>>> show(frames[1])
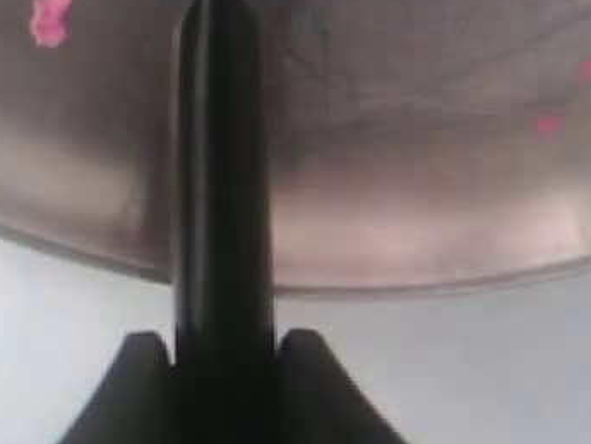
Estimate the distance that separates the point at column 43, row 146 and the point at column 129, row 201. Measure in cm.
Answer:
Looks like 1.8 cm.
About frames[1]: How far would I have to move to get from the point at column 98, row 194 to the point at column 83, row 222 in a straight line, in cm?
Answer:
Around 0.6 cm, point to point.
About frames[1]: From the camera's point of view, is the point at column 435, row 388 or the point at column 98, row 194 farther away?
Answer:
The point at column 435, row 388, it's more distant.
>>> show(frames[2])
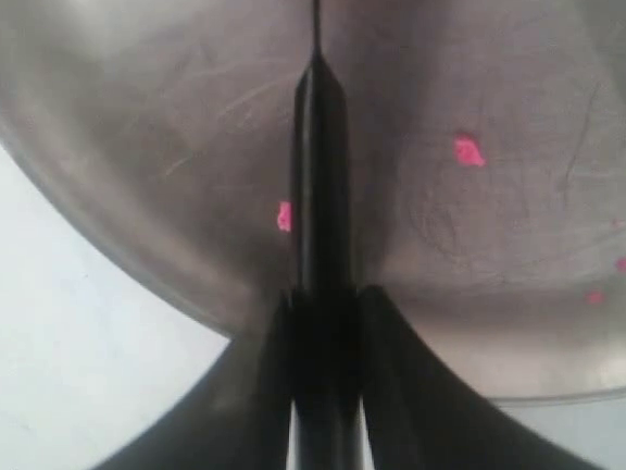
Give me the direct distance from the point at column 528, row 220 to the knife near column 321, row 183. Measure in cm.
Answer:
That's roughly 5.6 cm.
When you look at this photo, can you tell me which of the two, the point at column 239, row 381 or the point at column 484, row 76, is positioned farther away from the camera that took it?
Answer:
I'd go with the point at column 484, row 76.
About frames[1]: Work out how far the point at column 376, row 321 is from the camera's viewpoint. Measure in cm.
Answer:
About 17.4 cm.
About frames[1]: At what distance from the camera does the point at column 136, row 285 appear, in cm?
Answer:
Estimated at 16.9 cm.
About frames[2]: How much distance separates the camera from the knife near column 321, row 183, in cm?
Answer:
Depth: 11.8 cm.
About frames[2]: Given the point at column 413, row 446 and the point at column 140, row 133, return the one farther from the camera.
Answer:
Looks like the point at column 140, row 133.
